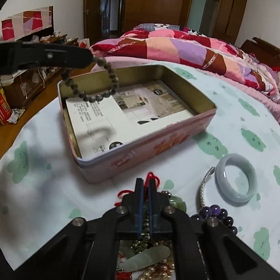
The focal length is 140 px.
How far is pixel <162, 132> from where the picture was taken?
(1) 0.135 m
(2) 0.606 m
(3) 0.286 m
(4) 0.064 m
(1)
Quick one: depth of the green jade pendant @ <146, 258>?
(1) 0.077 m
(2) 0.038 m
(1)
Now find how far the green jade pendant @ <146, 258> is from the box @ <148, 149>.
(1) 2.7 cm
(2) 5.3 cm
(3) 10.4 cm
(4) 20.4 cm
(3)
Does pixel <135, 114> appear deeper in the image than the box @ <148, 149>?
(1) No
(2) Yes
(2)
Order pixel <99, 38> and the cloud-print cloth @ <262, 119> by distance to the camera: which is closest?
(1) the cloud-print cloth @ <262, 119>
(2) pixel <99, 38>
(1)
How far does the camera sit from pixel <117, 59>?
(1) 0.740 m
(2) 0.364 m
(1)
